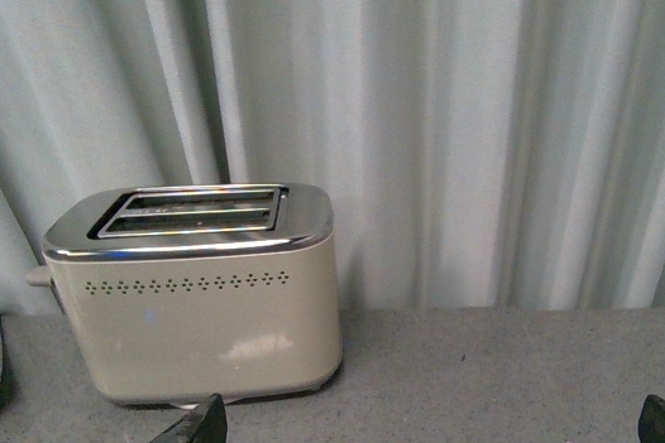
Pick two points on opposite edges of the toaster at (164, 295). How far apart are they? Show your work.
Actual span ≈ 24.0 cm
Opposite edges: (60, 301), (335, 286)
Apparent span = √((335 − 60)² + (301 − 286)²) = 275 px
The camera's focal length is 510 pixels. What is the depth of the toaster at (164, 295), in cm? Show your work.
Distance from the camera = focal length × actual span / apparent span = 510 × 24.0 / 275 = 44.5 cm
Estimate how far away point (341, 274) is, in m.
0.683
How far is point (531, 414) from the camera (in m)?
0.494
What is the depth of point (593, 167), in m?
0.576
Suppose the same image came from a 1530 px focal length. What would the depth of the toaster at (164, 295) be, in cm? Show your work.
Distance from the camera = focal length × actual span / apparent span = 1530 × 24.0 / 275 = 133.5 cm
